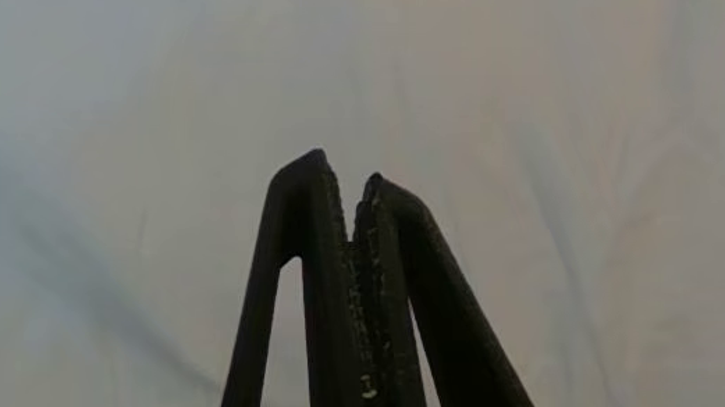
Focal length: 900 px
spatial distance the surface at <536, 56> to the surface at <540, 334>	11 centimetres
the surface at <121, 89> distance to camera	42 centimetres
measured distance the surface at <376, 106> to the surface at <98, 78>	14 centimetres
